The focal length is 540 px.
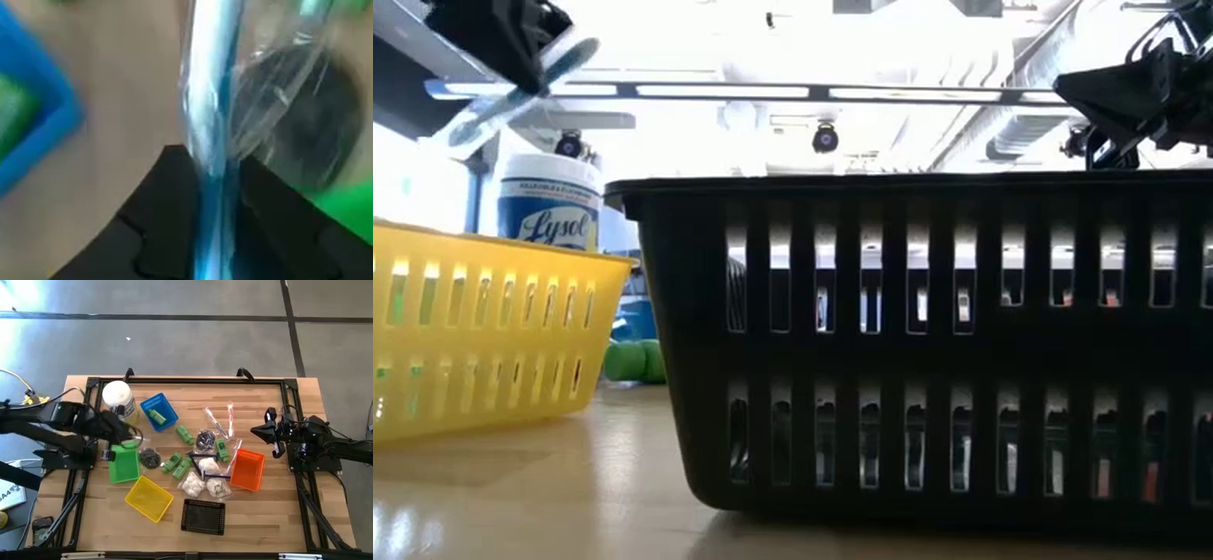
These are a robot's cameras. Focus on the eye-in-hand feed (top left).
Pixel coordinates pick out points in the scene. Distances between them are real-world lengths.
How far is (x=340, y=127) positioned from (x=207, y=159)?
0.23 m

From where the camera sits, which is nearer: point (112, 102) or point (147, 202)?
point (147, 202)

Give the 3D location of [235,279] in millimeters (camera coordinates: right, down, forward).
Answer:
(7, 21, 86)

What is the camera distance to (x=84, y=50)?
13.83 inches

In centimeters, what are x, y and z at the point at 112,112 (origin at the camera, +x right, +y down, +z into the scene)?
(-4.8, -1.8, 34.2)

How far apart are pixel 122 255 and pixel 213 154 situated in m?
0.03

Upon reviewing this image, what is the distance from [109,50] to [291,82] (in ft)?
0.39

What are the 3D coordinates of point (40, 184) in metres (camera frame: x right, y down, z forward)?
(-0.094, 0.028, 0.345)

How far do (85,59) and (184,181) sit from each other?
277mm

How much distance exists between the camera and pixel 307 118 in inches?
12.40

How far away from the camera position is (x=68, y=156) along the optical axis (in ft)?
1.13

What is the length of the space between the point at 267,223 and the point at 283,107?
9.66 inches

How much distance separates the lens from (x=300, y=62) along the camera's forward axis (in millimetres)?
319

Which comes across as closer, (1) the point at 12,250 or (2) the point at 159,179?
(2) the point at 159,179

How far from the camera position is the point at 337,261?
2.59 inches

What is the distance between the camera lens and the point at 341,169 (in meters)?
0.31

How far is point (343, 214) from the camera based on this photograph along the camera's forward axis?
0.882 feet

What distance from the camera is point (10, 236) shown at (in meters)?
0.34

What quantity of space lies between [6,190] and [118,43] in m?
0.12

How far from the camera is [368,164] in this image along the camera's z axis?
30.8cm
